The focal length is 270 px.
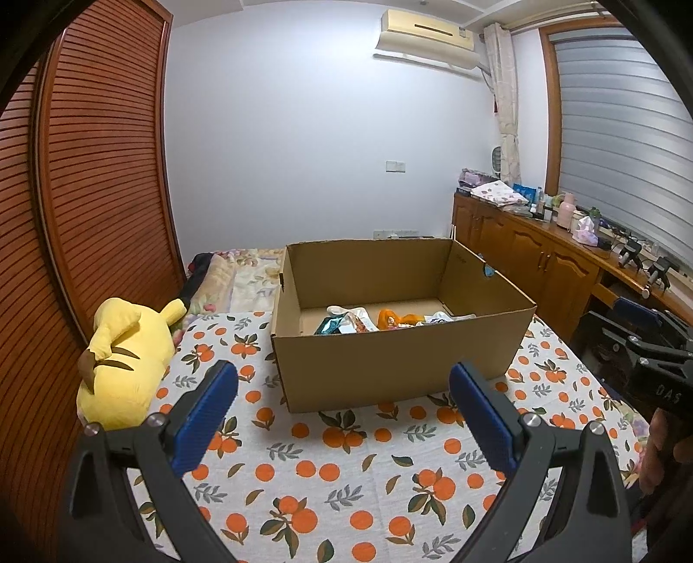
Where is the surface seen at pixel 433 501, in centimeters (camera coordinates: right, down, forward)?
(8.6, 20.8, 18.7)

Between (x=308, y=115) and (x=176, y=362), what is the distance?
199.0 centimetres

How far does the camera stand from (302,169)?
193.3 cm

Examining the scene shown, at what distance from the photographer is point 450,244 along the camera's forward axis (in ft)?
1.534

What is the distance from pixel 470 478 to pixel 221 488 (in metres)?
0.257

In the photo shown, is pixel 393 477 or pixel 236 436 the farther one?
pixel 236 436

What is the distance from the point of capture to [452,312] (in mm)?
461

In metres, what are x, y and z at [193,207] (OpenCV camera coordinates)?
(-1.268, -0.676, 1.905)

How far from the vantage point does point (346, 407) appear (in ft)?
0.970

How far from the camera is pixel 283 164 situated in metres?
1.887

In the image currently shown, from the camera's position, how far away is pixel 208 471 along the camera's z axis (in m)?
0.206

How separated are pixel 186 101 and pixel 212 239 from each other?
125.2 centimetres

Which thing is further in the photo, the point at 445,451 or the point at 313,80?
the point at 313,80

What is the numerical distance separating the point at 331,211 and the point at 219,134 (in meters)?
1.139

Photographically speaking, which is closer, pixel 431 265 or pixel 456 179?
pixel 431 265

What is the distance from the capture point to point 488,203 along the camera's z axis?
1.707 m

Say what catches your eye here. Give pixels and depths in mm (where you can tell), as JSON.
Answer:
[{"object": "yellow plush toy", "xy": [121, 360], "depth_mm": 395}, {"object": "orange-print bed cover", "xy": [329, 468], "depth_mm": 227}, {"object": "wooden sideboard", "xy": [541, 251], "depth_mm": 1278}, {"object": "open cardboard box", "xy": [390, 368], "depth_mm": 266}, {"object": "slatted wooden wardrobe", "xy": [86, 173]}]

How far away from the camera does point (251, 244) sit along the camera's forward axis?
2.169m
